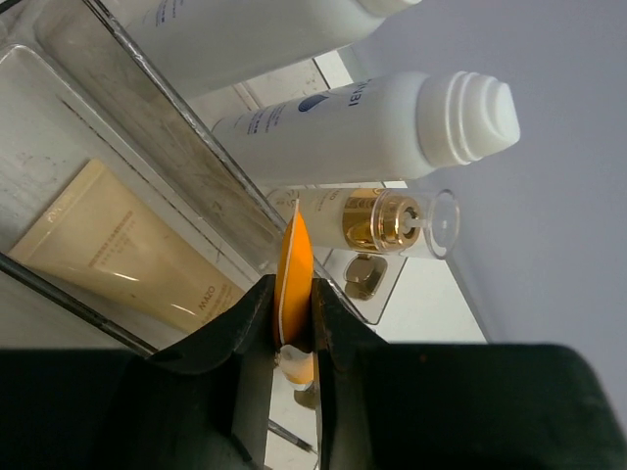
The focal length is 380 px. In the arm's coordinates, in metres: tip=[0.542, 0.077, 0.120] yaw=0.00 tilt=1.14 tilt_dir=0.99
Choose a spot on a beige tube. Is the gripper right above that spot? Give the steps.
Beige tube: at (99, 239)
Spot straight below the gripper: (196, 272)
Error right in the picture ~ -0.042 m
Error up in the picture ~ 0.017 m
Picture right, in the arm's axes = (cos(yaw), sin(yaw)) = (cos(0.00), sin(0.00)) = (1.000, 0.000)
Picture up, in the arm's axes = (-sin(yaw), cos(yaw)) = (0.000, 1.000)
Move = error right * picture right + error up * picture up = -0.042 * (1.000, 0.000) + 0.017 * (0.000, 1.000) = (-0.042, 0.017) m
Target = tip + move = (0.542, 0.077) + (-0.042, 0.017) = (0.500, 0.094) m
Length of the move = sqrt((-0.042)**2 + 0.017**2) = 0.045 m
Lined up (within 0.02 m)? 0.045 >= 0.02, so no
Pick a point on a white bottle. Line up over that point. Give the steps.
White bottle: at (402, 126)
Spot straight below the gripper: (196, 272)
Error right in the picture ~ 0.019 m
Error up in the picture ~ 0.059 m
Picture right, in the arm's axes = (cos(yaw), sin(yaw)) = (cos(0.00), sin(0.00)) = (1.000, 0.000)
Picture up, in the arm's axes = (-sin(yaw), cos(yaw)) = (0.000, 1.000)
Move = error right * picture right + error up * picture up = 0.019 * (1.000, 0.000) + 0.059 * (0.000, 1.000) = (0.019, 0.059) m
Target = tip + move = (0.542, 0.077) + (0.019, 0.059) = (0.561, 0.136) m
Length of the move = sqrt(0.019**2 + 0.059**2) = 0.062 m
Lined up already (within 0.02 m)? 0.062 >= 0.02, so no
